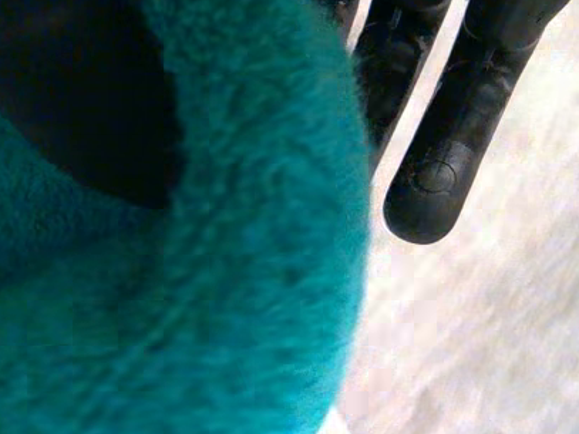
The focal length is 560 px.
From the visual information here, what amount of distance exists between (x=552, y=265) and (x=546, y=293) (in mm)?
33

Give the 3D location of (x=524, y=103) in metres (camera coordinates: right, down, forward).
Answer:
(0.288, -0.140, 0.712)

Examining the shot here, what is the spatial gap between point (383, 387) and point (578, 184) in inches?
13.09

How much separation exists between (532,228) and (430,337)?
6.94 inches

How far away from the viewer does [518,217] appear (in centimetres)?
68.1

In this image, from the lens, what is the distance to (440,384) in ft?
2.225

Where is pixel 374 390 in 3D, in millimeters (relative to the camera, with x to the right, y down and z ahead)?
(108, 221, 719)

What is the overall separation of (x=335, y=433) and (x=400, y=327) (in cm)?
15.6

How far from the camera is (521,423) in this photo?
62.2 centimetres

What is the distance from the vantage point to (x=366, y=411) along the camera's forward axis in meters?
0.718

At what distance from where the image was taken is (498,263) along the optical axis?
2.227ft

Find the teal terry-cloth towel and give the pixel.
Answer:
(84,387)

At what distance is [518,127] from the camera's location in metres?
0.708

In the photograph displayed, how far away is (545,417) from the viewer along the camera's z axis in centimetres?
61.3

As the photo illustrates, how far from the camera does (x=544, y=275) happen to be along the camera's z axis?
2.131 ft
